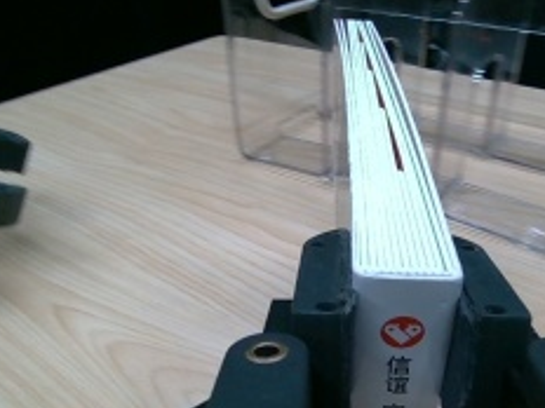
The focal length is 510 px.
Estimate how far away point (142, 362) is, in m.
0.231
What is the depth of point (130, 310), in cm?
25.9
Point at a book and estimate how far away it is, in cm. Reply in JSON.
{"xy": [405, 259], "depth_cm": 8.1}
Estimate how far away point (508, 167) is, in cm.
37.8
